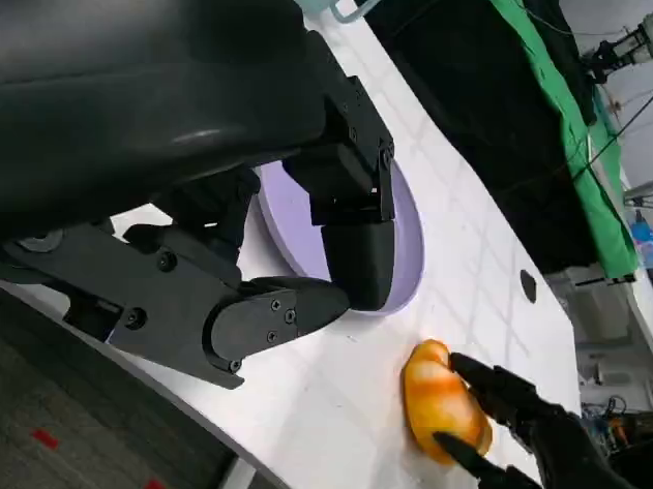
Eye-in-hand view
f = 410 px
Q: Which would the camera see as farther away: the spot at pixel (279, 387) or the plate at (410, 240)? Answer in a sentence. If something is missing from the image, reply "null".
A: Of the spot at pixel (279, 387) and the plate at (410, 240), the camera is farther from the plate at (410, 240).
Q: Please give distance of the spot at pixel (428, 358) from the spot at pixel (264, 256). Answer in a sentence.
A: The real-world distance between the spot at pixel (428, 358) and the spot at pixel (264, 256) is approximately 17.6 cm.
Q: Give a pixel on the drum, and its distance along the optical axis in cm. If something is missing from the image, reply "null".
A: null
